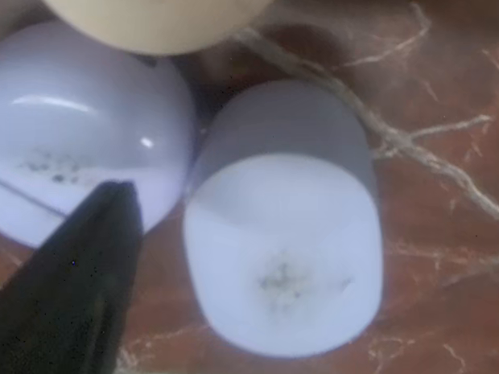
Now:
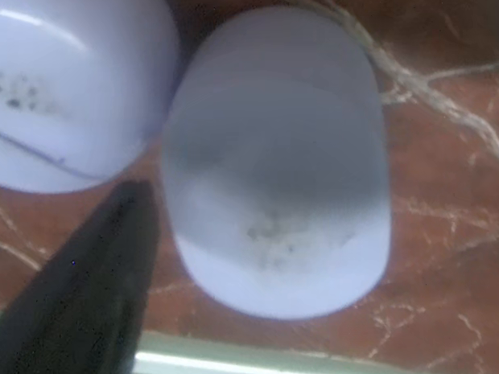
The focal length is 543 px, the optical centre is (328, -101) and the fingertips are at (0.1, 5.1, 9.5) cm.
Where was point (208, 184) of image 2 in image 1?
[224, 239]
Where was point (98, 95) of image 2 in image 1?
[131, 168]
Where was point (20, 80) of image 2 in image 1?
[65, 158]
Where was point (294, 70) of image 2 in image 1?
[299, 141]
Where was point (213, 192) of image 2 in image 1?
[229, 246]
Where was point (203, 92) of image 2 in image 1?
[219, 158]
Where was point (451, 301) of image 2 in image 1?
[437, 332]
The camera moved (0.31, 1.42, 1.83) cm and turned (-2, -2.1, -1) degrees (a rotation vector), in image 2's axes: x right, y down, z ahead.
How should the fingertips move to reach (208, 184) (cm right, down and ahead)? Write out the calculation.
Match in image 1: (224, 239)
Lens distortion: small
Corrected for the turn = (224, 239) rotated by (2, 2.1, 1) degrees = (241, 209)
Parallax in x = 241 - 208 = 33 px
Pixels from centre = 241 - 328 = -87 px
Depth = (focal length * move right - pixels from centre * move ahead) / parallax = (543 * 0.31 - (-87) * 1.83) / 33 = (168.33 - (-159.21)) / 33 = 327.54 / 33 = 9.9 cm
Right of the camera ≈ -2.2 cm
Down from the camera ≈ 4.9 cm
Offset = (right, down, depth) - fingertips = (-2.2, 4.9, 9.9) - (0.1, 5.1, 9.5) = (-2.3, -0.2, 0.4) cm
If I closed now, would that point be between the fingertips? maybe
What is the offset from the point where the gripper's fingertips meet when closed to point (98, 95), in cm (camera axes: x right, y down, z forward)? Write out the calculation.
Match in image 1: (131, 168)
Lens distortion: small
Corrected for the turn = (131, 168) rotated by (2, 2.1, 1) degrees = (152, 138)
Parallax in x = 152 - 98 = 54 px
Pixels from centre = 152 - 328 = -176 px
Depth = (focal length * move right - pixels from centre * move ahead) / parallax = (543 * 0.31 - (-176) * 1.83) / 54 = (168.33 - (-322.08)) / 54 = 490.41 / 54 = 9.1 cm
Right of the camera ≈ -3.8 cm
Down from the camera ≈ 3.1 cm
Offset = (right, down, depth) - fingertips = (-3.8, 3.1, 9.1) - (0.1, 5.1, 9.5) = (-3.9, -2.0, -0.4) cm
If I closed now, would that point be between the fingertips? no
